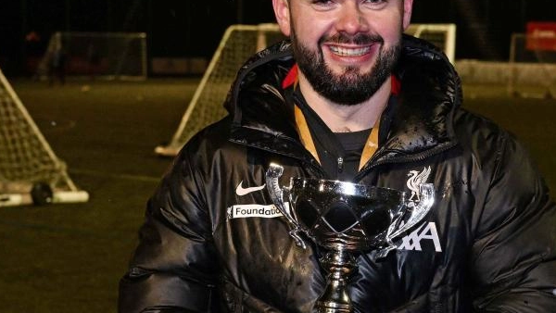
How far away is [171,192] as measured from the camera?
2316 millimetres

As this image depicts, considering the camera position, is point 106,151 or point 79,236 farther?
point 106,151

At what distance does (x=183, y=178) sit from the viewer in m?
2.31

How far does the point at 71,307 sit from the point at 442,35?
14630mm

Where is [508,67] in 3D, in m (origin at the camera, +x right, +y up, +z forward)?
(8.07, 3.14, 43.63)

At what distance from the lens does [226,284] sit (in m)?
2.31

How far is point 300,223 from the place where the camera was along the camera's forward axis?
205 centimetres

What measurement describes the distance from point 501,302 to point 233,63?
53.9ft

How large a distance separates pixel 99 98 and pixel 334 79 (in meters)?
31.6

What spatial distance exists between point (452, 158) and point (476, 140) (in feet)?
0.22

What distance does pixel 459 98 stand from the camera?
2365mm

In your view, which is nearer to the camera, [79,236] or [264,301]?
[264,301]

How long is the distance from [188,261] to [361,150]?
0.38 metres

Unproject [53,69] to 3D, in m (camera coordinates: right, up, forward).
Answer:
(-7.34, 2.83, 41.58)

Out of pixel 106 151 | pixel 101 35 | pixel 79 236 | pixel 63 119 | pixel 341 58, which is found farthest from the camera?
pixel 101 35

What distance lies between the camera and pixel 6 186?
13208 mm

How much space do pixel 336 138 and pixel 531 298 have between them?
1.56 ft

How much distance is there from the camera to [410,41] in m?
2.43

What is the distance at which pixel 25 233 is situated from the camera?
422 inches

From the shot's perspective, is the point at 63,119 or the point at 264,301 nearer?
the point at 264,301

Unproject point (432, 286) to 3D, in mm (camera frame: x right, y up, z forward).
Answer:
(280, -236, 2255)

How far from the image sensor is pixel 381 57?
222cm

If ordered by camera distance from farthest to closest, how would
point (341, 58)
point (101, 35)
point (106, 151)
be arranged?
1. point (101, 35)
2. point (106, 151)
3. point (341, 58)
